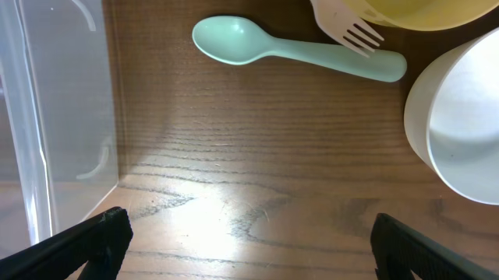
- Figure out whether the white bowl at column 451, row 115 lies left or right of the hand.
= right
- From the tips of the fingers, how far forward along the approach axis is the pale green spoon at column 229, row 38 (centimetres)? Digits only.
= 12.3
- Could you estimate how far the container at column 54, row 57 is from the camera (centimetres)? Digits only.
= 19.2
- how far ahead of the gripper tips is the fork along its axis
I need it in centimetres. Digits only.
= 13.1
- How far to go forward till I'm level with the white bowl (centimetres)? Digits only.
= 12.1
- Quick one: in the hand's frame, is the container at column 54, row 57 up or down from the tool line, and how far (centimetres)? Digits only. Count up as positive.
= 4.8
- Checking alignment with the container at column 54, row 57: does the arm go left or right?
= left
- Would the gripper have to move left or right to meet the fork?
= right
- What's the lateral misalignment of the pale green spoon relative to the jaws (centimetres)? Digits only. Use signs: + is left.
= 1.3
